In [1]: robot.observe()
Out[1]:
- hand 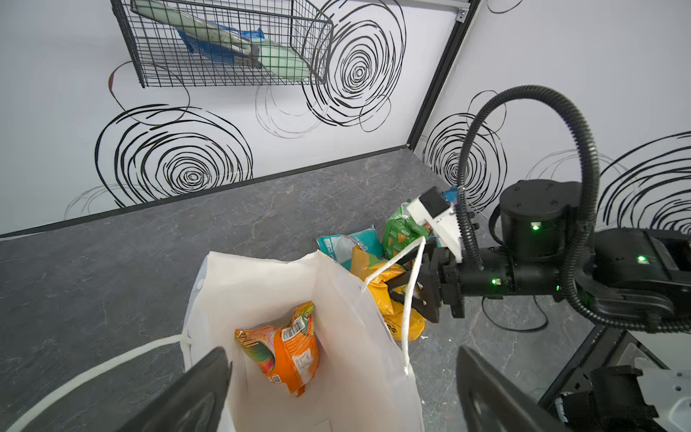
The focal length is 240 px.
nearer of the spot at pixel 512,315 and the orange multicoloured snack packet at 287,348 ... The orange multicoloured snack packet at 287,348
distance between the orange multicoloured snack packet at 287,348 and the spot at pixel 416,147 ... 0.854 metres
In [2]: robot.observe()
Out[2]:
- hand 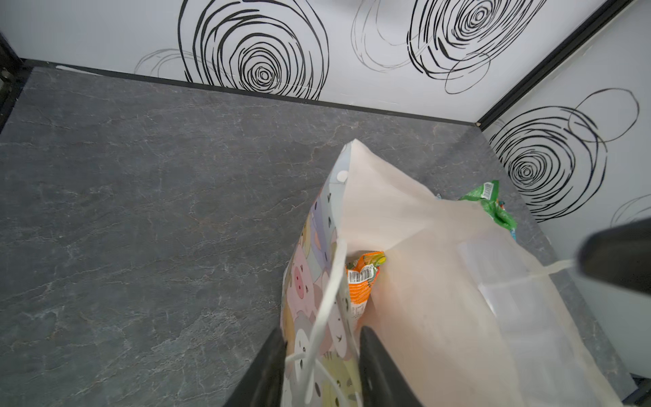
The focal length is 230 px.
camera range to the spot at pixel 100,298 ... 0.278 metres
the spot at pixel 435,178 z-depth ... 0.582 metres
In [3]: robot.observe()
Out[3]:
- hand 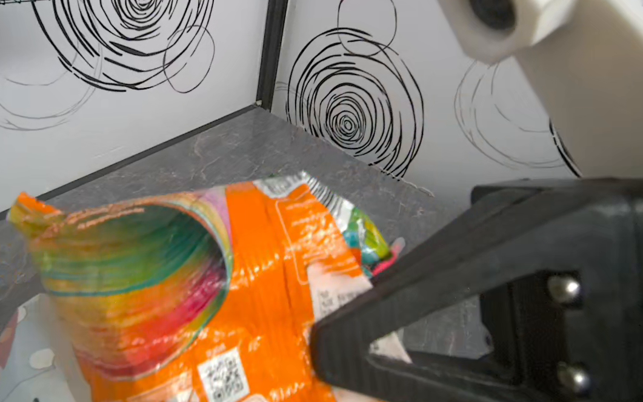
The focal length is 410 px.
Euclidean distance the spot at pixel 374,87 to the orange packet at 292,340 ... 0.740 metres
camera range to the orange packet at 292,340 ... 0.119 metres
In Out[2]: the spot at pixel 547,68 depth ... 0.642 metres
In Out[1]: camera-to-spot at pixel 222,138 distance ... 0.589 metres
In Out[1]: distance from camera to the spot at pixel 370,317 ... 0.236 metres
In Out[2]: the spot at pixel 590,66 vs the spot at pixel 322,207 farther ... The spot at pixel 590,66
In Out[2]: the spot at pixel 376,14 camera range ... 0.473 metres
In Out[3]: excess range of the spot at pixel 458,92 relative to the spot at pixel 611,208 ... 0.628 metres
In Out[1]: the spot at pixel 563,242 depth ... 0.234 metres
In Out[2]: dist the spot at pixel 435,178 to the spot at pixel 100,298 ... 0.660 metres
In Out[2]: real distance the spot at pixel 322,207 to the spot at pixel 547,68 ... 0.884 metres
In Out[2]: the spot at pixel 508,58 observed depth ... 0.620 metres
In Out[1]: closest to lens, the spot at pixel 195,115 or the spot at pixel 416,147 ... The spot at pixel 195,115
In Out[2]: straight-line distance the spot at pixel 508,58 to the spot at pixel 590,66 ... 0.185 metres
